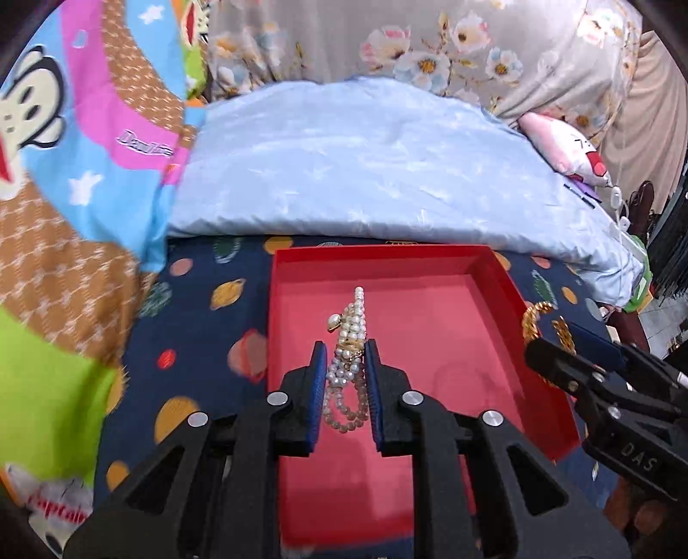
The z-distance from the camera to the pale blue quilt at (366,163) is 40 centimeters.
A string stretched from the pale blue quilt at (366,163) to the spot at (401,65) would measure 71 centimeters.
The camera is separated from the spot at (435,182) by 39 centimeters.
The spot at (349,480) has a depth from the camera of 16 centimeters.
From the lens, the spot at (401,65) is about 73 centimeters away.
The distance from the camera to the spot at (240,69) comes out to 70 centimeters.
The distance separating the spot at (240,69) and the spot at (349,480) is roughly 115 centimeters.
The distance from the camera to the spot at (346,253) is 26 centimeters.
